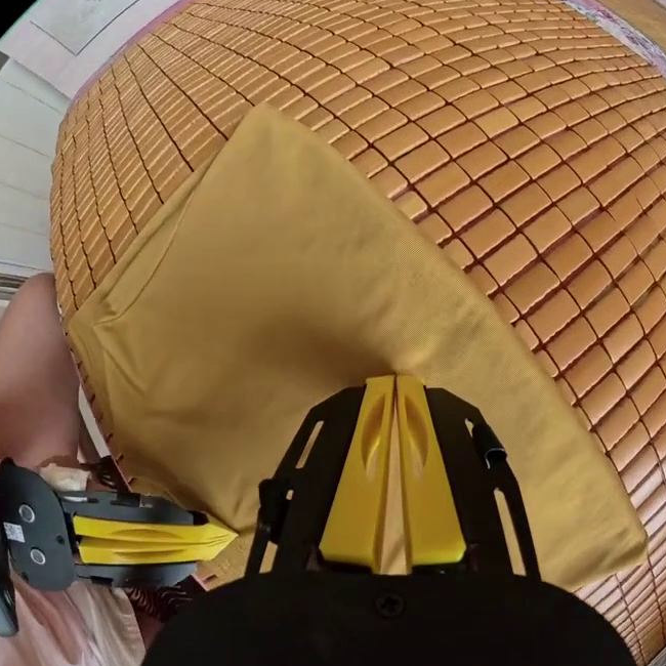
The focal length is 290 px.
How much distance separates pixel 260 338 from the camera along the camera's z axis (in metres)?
0.178

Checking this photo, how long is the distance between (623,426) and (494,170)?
18.9 centimetres

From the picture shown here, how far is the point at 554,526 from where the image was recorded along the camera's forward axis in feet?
0.379

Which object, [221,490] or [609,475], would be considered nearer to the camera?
[609,475]

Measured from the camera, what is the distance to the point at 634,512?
9.7cm

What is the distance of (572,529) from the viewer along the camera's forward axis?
0.364ft

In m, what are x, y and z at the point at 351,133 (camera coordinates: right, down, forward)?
(0.007, -0.141, 0.180)

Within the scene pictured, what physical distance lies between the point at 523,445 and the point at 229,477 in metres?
0.193

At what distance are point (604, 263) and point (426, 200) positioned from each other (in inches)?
4.82

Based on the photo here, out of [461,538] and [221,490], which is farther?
[221,490]

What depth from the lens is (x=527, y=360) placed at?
0.137 meters

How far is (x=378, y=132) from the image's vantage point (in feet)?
0.576

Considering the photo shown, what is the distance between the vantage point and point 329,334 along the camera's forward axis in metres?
0.167

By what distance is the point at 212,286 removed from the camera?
7.53 inches

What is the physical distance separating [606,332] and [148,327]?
0.321 metres

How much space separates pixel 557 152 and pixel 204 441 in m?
0.322

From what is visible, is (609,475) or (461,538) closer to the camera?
(461,538)

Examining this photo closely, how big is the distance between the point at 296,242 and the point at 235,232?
0.048 m

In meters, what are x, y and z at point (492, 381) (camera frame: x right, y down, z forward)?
(0.088, 0.025, 0.141)

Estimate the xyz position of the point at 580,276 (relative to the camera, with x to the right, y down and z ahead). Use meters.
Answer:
(0.147, -0.042, 0.132)

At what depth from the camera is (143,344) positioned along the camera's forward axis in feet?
0.676
